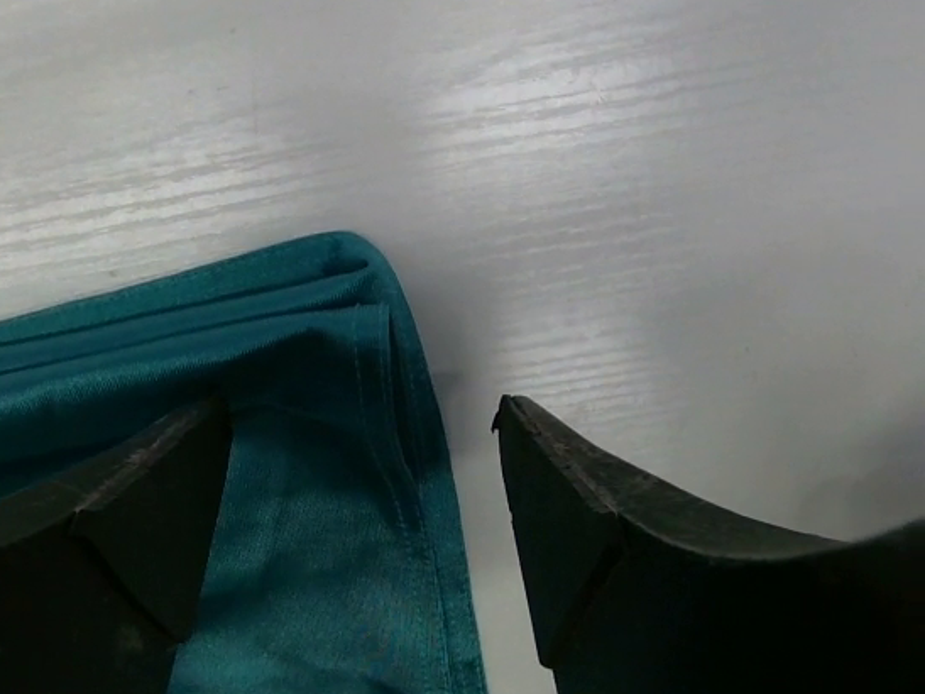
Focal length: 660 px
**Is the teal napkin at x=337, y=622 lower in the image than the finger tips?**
yes

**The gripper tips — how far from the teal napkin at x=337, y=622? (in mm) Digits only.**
76

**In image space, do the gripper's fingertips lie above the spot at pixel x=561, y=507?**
yes

